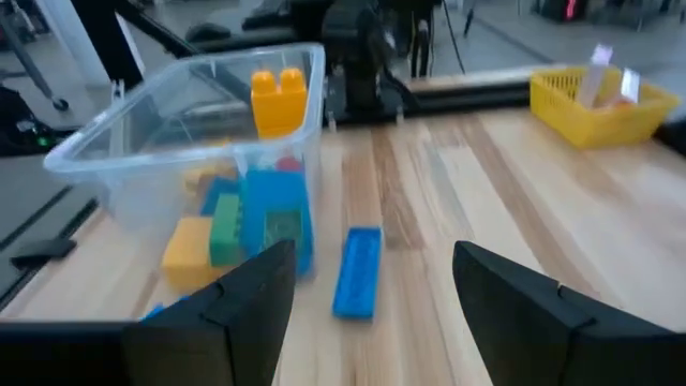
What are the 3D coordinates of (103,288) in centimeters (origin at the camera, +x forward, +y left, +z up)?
(33.4, 23.2, -9.1)

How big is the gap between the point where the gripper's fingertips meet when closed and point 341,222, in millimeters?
269

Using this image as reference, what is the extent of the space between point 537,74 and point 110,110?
0.548 m

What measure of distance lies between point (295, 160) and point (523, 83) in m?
0.537

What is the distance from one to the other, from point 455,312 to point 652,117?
363mm

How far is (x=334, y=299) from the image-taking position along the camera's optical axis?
0.282 metres

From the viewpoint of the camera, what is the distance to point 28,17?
3996 millimetres

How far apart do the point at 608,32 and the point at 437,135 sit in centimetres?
447.0

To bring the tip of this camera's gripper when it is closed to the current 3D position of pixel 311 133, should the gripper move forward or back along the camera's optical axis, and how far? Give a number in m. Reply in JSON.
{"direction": "forward", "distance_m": 0.115}

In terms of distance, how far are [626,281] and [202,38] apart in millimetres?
1008

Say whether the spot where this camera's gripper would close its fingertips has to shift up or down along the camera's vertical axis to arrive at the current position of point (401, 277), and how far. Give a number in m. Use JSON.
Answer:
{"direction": "down", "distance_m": 0.055}

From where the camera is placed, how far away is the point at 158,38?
49.3 centimetres

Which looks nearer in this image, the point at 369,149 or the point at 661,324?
the point at 661,324

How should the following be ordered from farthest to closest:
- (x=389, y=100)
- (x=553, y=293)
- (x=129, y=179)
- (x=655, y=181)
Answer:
(x=389, y=100)
(x=655, y=181)
(x=129, y=179)
(x=553, y=293)

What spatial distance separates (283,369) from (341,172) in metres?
0.263

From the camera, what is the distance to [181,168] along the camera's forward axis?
0.216 meters

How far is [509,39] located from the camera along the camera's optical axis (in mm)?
3913

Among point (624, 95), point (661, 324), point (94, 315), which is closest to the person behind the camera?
point (661, 324)

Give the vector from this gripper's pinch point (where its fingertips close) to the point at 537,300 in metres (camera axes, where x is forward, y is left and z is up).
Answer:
(-0.042, -0.027, -0.002)

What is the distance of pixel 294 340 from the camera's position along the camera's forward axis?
0.270 meters

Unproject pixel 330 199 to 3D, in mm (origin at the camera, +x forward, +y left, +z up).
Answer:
(411, 15, -6)

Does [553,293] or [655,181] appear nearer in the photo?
[553,293]

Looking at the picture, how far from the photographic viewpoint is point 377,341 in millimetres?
262

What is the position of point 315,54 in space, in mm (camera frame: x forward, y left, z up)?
(381, 30, 154)

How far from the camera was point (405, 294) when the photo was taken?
294 millimetres

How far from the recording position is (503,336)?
0.078 m

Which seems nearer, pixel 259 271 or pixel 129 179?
pixel 259 271
